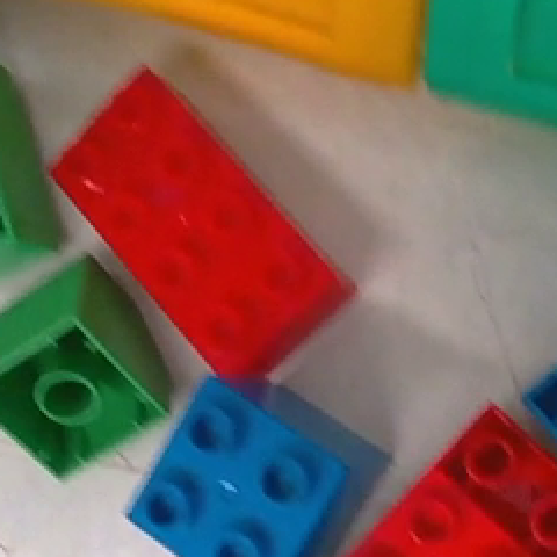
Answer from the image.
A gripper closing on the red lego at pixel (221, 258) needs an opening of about 0.031 m.
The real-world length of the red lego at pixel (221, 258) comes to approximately 0.065 m.
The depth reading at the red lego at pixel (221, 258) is 0.185 m.
